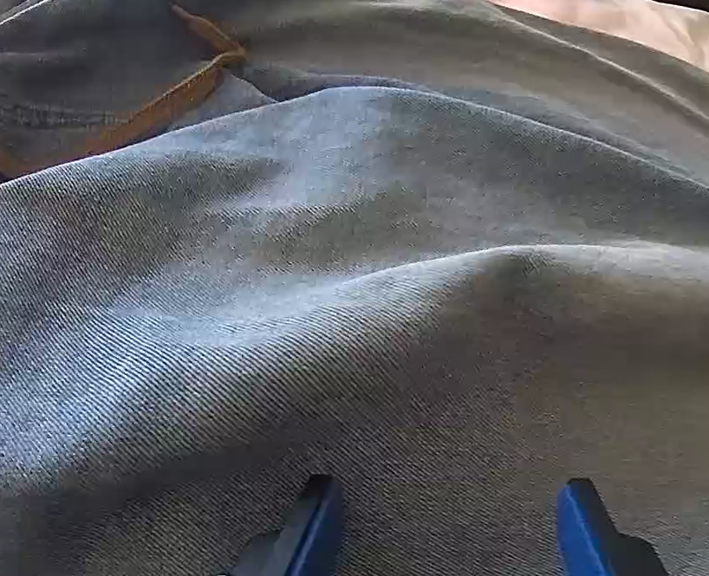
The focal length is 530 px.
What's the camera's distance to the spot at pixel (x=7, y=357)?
11.3 cm.
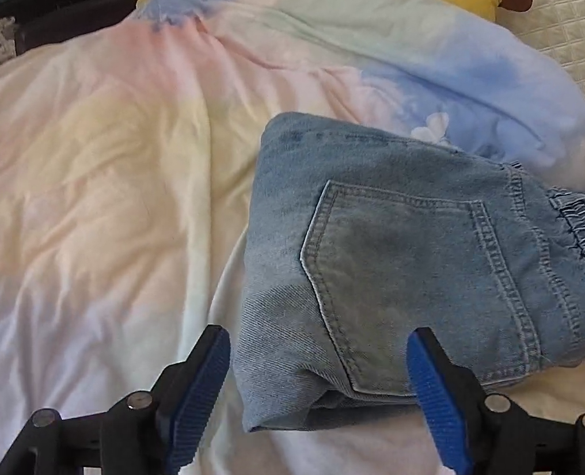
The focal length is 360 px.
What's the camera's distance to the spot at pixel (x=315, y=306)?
17.9 cm.
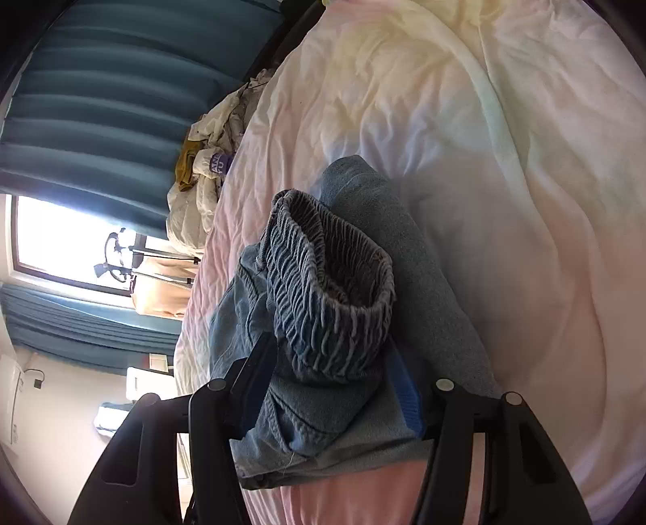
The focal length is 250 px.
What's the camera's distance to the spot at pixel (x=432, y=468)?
4.4 cm.
